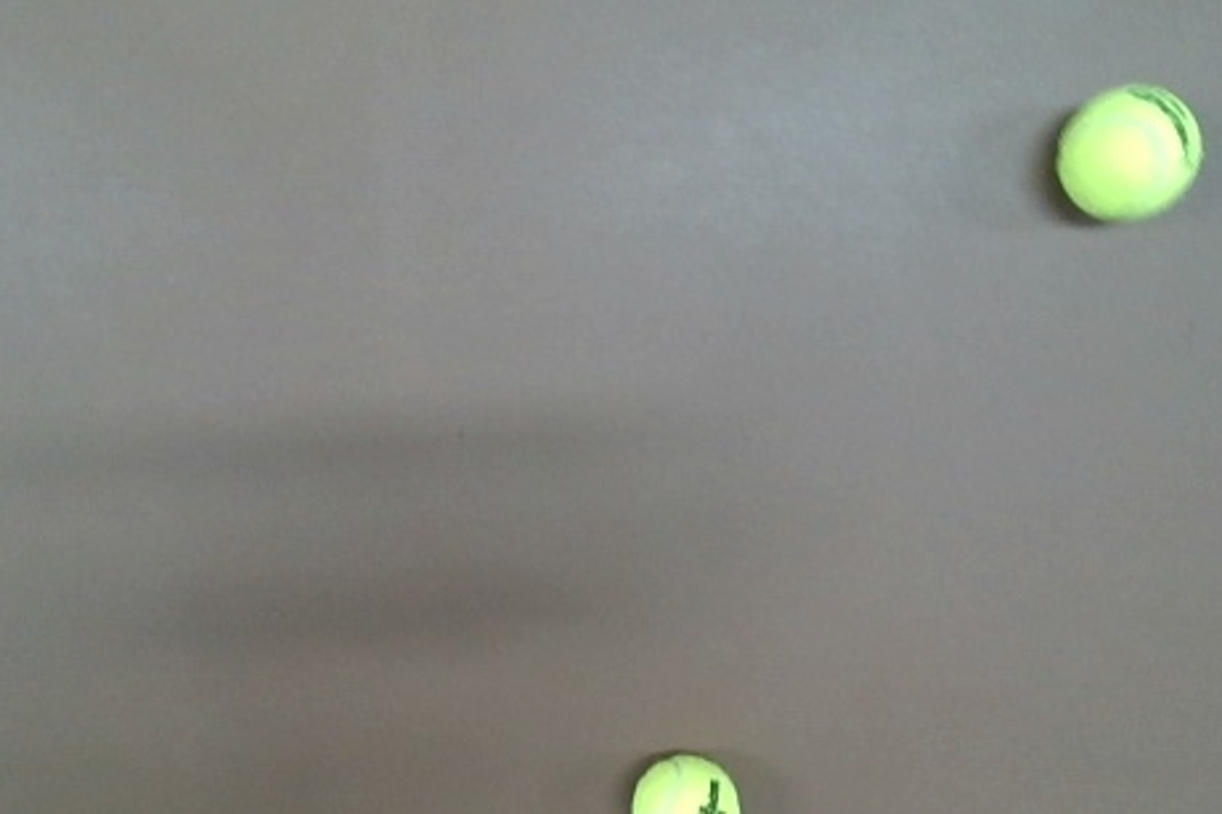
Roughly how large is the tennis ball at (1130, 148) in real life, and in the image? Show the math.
Physical span ≈ 6.6 cm
Edges: (1130, 86), (1130, 218)
Apparent span = 218 - 86 = 132 px
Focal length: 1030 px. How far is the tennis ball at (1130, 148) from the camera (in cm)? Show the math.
Distance = focal length * physical span / apparent span = 1030 * 6.6 / 132 = 51.5 cm
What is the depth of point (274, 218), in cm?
61.1
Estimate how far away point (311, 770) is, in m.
0.70
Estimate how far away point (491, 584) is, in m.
0.66
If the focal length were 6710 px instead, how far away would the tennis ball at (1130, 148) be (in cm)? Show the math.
Distance = focal length * physical span / apparent span = 6710 * 6.6 / 132 = 335.5 cm
